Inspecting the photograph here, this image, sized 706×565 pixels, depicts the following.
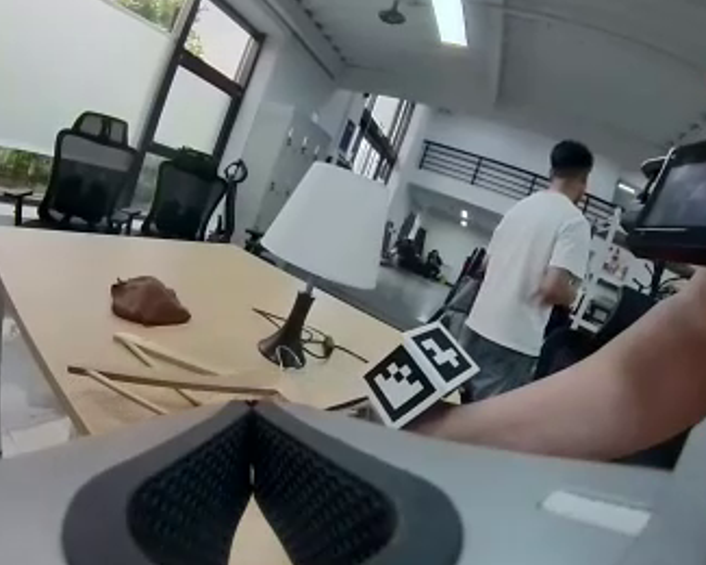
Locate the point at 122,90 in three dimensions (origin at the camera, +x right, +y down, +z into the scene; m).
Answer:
(-1.650, -1.457, 1.774)

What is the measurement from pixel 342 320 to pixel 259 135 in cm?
241.1

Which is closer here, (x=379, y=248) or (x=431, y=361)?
(x=431, y=361)

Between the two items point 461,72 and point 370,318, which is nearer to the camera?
point 370,318

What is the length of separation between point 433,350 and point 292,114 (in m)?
2.858

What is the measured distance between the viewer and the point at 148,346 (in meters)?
0.417

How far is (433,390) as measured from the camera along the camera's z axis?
282 millimetres

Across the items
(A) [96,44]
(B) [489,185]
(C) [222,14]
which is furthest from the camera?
(B) [489,185]

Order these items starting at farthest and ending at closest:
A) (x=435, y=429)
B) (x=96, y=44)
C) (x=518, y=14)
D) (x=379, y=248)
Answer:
(x=518, y=14) > (x=96, y=44) > (x=379, y=248) > (x=435, y=429)

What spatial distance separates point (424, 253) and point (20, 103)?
4.401m

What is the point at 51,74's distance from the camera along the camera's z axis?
4.080 feet

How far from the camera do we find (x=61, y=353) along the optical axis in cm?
31.3

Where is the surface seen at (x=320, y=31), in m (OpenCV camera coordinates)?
(-0.188, -2.662, 2.941)

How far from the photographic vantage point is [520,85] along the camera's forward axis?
2.967 m

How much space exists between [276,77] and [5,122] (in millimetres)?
2435

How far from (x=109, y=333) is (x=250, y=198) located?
8.484 feet

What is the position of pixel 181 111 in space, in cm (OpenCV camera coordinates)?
(-142.7, -150.0, 233.1)

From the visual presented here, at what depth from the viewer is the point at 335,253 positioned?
1.682 feet

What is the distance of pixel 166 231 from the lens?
6.424 ft

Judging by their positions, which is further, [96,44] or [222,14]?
[222,14]

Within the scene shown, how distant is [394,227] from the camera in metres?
4.439

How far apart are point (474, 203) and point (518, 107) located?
128.5 centimetres

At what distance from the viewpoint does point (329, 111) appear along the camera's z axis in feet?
12.438
